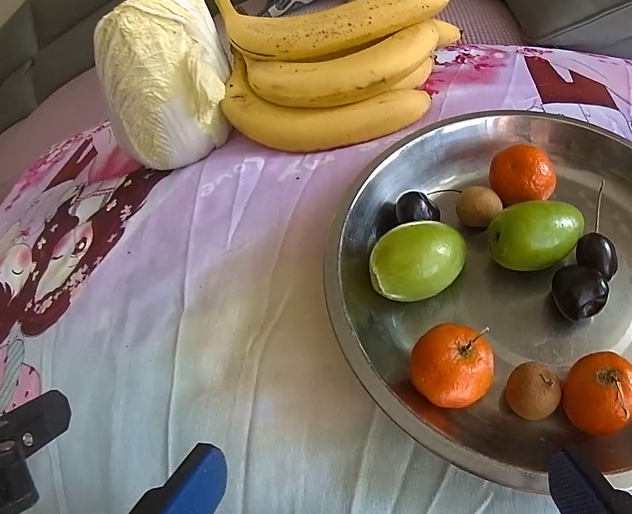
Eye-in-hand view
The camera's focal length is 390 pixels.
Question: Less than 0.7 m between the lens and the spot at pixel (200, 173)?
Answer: yes

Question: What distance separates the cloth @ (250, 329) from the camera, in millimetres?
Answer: 217 mm

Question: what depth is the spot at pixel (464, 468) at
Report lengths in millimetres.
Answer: 115 mm

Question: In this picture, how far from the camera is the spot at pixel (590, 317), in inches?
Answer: 6 in

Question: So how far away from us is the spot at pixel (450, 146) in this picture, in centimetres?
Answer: 24 cm

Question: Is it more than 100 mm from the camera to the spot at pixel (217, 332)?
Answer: yes

